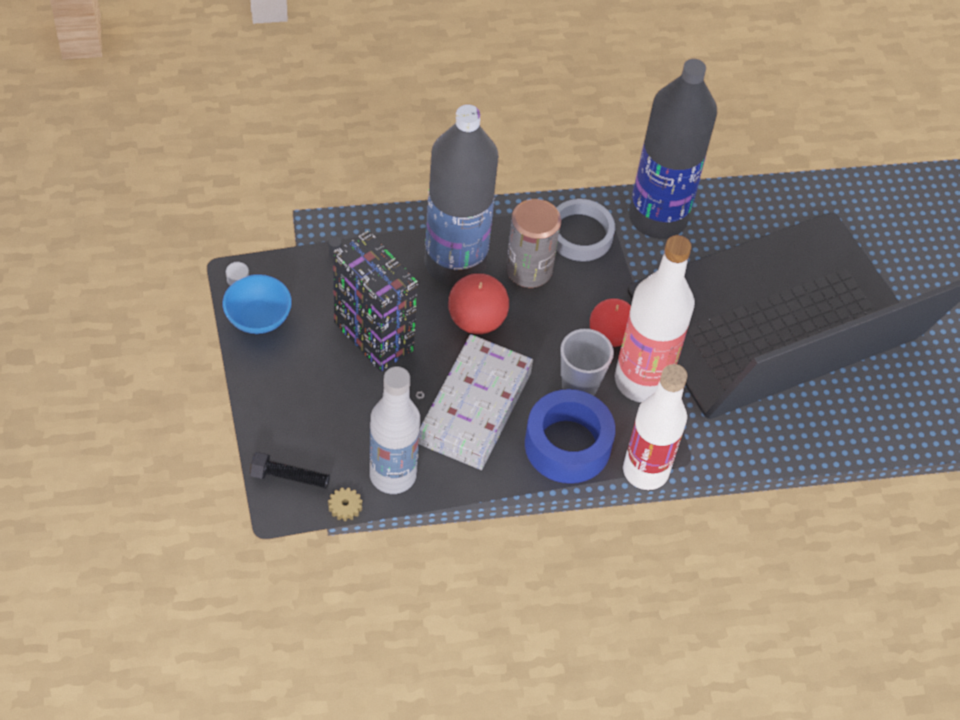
the spot at pixel (433,526) depth estimate ... 2.96 m.
the bottle at (656,324) depth estimate ... 2.13 m.
the box at (374,300) depth estimate ... 2.16 m.
the bowl at (257,303) depth estimate ... 2.32 m.
the spot at pixel (807,257) depth estimate ... 2.41 m.
